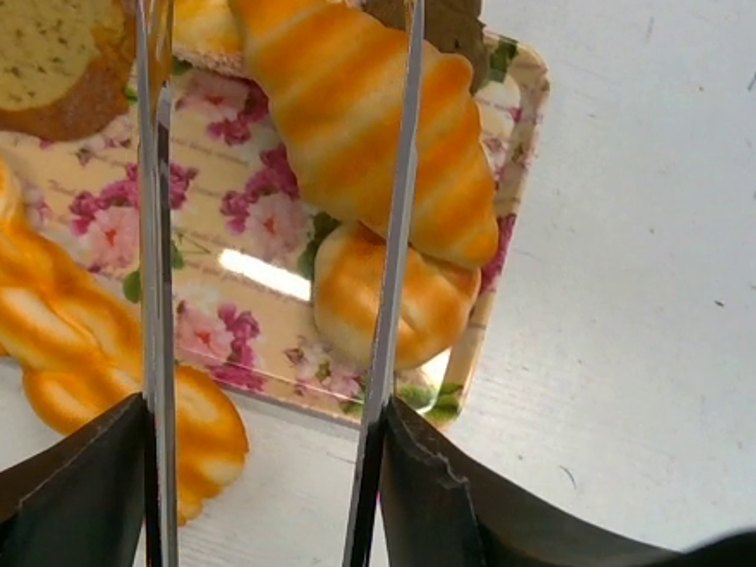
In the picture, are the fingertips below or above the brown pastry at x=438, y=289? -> below
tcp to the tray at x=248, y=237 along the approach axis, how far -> 17.5 cm
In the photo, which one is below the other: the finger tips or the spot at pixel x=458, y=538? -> the spot at pixel x=458, y=538
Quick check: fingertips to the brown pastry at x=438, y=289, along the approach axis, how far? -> 12.4 cm
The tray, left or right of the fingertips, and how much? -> left by 1.8 cm
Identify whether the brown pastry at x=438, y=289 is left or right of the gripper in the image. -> right
